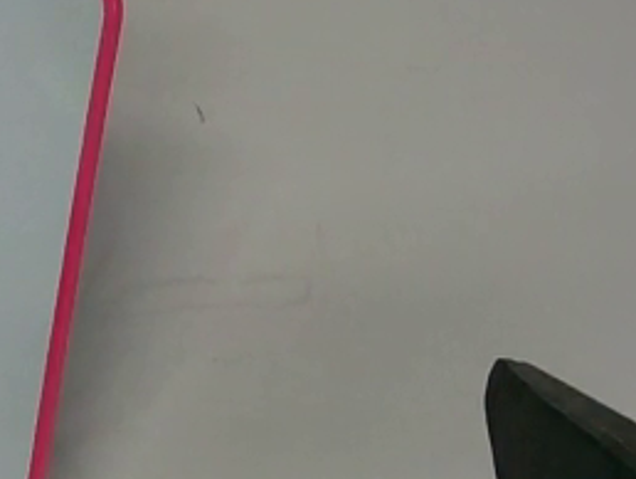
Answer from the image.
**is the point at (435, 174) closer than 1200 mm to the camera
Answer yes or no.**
yes

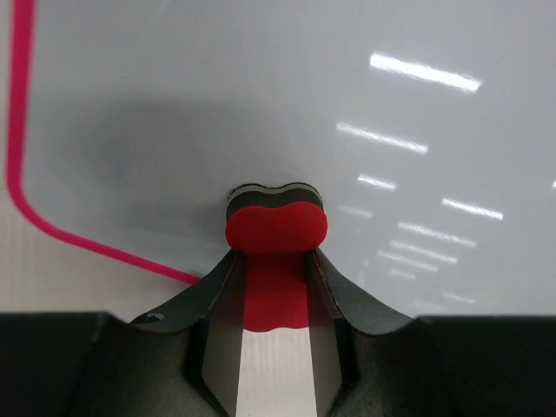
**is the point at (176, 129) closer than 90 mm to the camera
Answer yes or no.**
no

